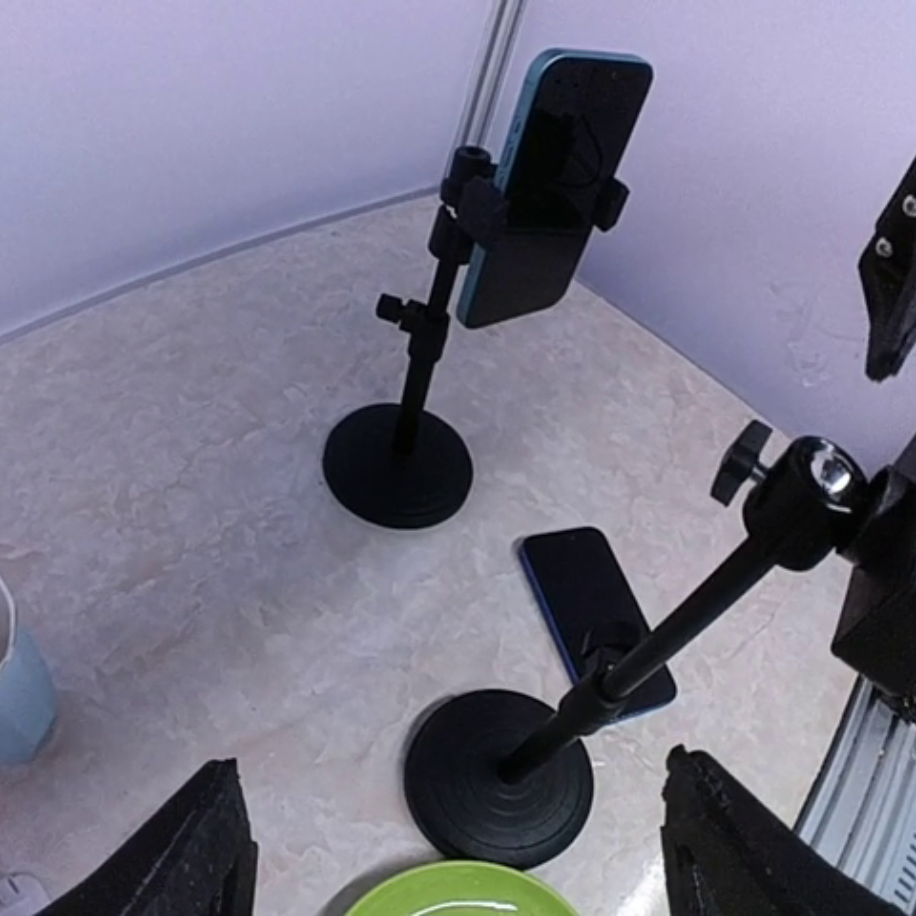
**Question:** Give the 3D coordinates of the phone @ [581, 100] relative to the camera origin, in m, with the axis convention x right, y down, z forward.
**Answer:** (0.054, -0.146, 0.244)

